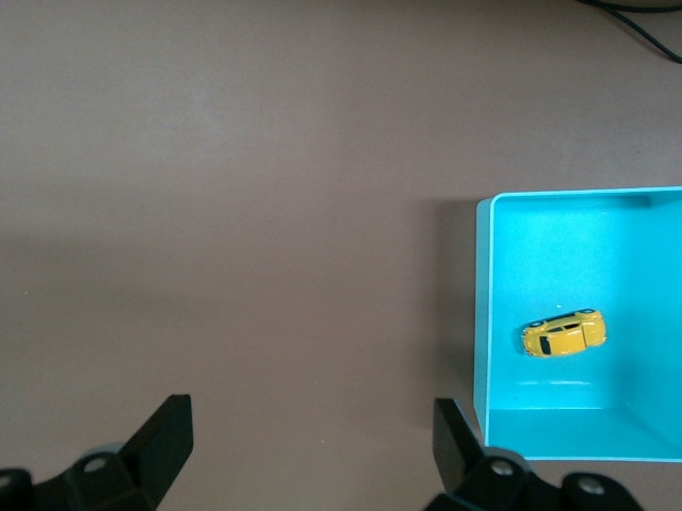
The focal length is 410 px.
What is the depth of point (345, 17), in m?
0.525
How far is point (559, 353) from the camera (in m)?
0.536
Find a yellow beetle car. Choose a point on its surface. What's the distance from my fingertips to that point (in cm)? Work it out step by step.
Where the fingertips would meet: at (316, 407), depth: about 16.4 cm
Yellow beetle car: at (567, 334), depth: about 53.1 cm
Forward = object depth - fingertip depth = 53.1 - 16.4 = 36.7 cm
Right of the fingertips: about 30.1 cm
Down from the fingertips: about 4.1 cm
Straight-line distance = sqrt(forward^2 + right^2 + down^2) = sqrt(36.7^2 + 30.1^2 + 4.1^2) = 47.6 cm
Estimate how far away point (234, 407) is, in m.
0.620
